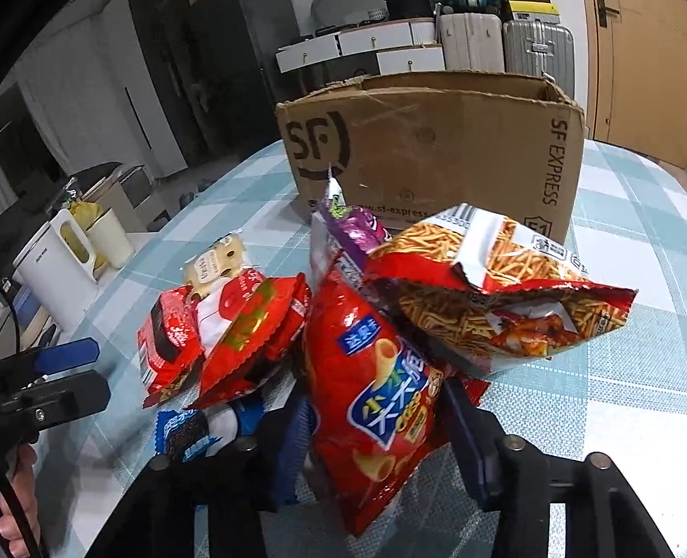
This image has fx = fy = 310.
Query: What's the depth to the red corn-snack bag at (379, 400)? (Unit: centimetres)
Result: 9.3
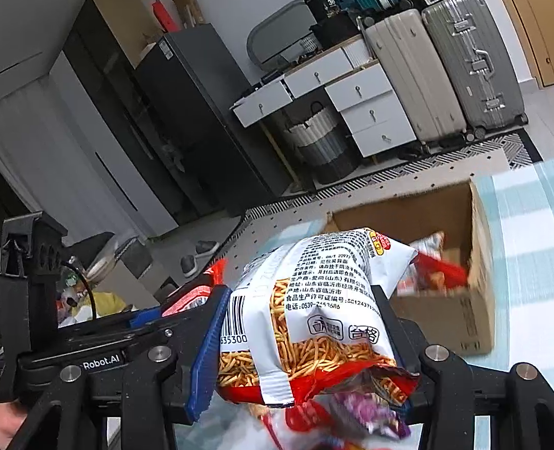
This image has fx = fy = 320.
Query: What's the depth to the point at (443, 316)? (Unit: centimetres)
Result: 26.8
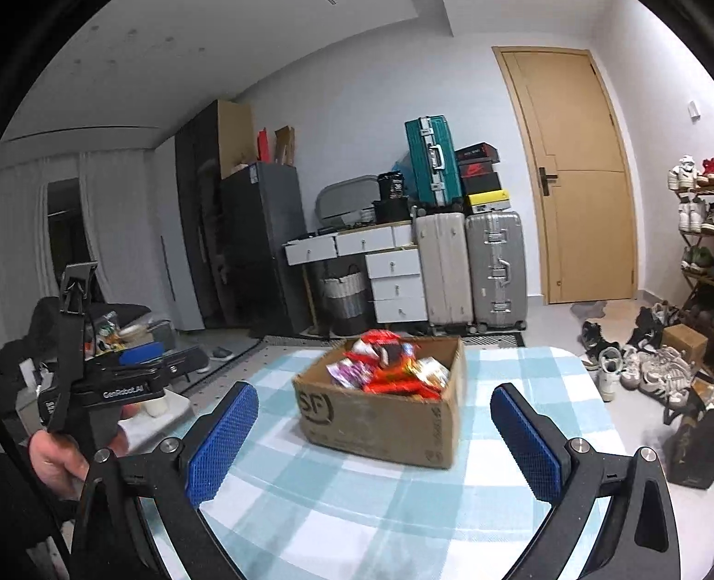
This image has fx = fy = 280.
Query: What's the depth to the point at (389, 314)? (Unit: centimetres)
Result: 214.1
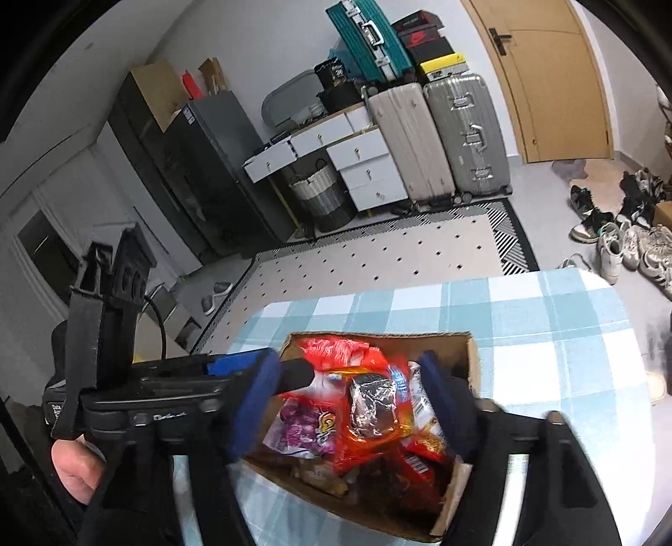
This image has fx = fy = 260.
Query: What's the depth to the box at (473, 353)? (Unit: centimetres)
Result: 19.6
